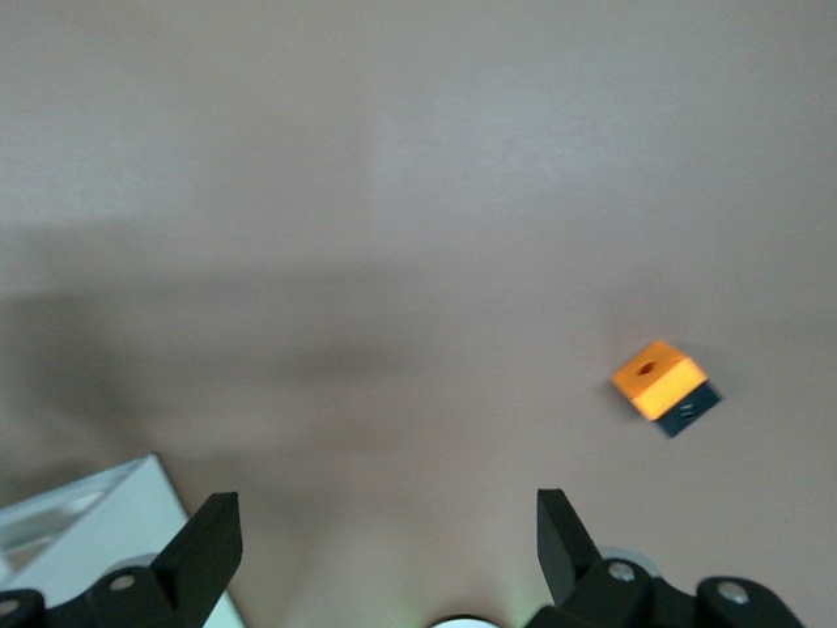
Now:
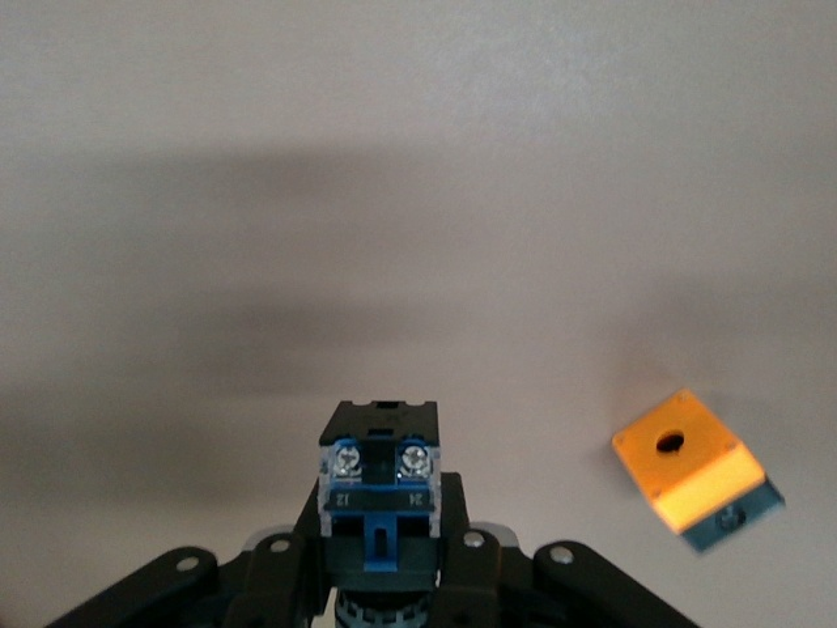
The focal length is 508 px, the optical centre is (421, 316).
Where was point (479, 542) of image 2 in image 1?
on the gripper
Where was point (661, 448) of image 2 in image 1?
[640, 372]
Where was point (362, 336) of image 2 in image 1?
[448, 308]
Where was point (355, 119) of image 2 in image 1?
[445, 179]
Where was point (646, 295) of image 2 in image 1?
[624, 276]
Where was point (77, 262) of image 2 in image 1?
[282, 265]
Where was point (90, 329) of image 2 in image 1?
[284, 307]
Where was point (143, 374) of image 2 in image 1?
[312, 336]
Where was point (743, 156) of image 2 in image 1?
[672, 190]
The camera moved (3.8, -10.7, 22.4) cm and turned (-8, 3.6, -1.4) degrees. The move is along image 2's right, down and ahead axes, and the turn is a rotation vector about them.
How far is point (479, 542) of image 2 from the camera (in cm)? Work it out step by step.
Match in image 1: it moves with the camera, so can't triangulate
Depth by eye ~ 11.6 cm
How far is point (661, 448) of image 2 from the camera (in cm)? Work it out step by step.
Match in image 1: (640, 372)
Lens distortion: small
Corrected for the turn = (640, 372) rotated by (8, -3.6, 1.4) degrees = (601, 305)
Parallax in y = 305 - 448 = -143 px
Pixels from centre = 305 - 316 = -11 px
Depth = (focal length * move down - pixels from centre * move ahead) / parallax = (508 * (-10.7) - (-11) * 22.4) / (-143) = (-5435.6 - (-246.4)) / (-143) = -5189.2 / (-143) = 36.3 cm
